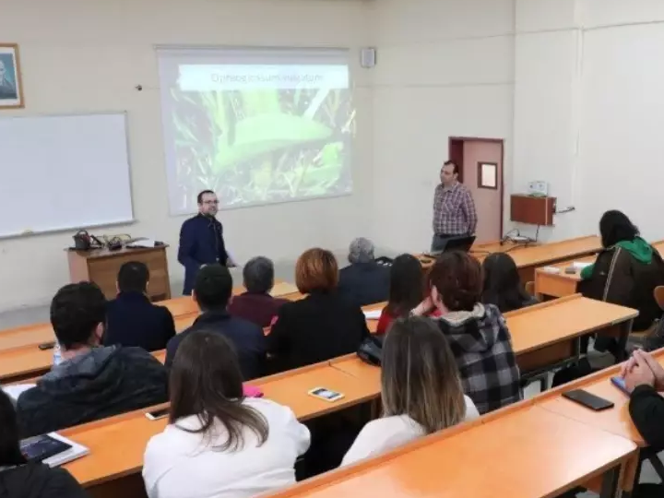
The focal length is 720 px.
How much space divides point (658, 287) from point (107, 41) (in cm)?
590

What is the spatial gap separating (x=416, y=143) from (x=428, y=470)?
721 cm

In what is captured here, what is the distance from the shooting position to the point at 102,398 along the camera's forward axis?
9.04 ft

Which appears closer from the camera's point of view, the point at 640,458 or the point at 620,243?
the point at 640,458

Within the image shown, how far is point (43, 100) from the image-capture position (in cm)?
737

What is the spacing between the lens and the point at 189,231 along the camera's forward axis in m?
6.31

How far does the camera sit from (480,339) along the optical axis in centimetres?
266

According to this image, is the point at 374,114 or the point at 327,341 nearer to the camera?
the point at 327,341

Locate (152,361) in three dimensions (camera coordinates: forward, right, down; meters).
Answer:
(2.92, -0.71, 0.45)

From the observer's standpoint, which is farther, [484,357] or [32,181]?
[32,181]

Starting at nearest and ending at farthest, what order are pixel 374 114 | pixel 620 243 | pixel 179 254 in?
pixel 620 243 < pixel 179 254 < pixel 374 114

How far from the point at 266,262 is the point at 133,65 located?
4.68 meters

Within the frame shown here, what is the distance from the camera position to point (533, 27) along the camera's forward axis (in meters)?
7.10

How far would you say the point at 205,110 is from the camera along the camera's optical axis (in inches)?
329

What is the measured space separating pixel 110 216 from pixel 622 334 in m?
5.58

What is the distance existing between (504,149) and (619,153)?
1416mm

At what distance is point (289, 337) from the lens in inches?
133

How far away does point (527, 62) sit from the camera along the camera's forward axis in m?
7.22

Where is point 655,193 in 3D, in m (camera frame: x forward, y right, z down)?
(6.40, 2.95, -0.51)

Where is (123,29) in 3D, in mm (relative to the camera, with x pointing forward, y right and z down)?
(7736, -2157, -2273)

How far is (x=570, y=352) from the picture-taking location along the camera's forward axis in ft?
12.4

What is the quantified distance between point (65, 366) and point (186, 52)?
6051 mm

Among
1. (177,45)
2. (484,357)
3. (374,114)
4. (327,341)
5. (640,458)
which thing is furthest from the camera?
(374,114)
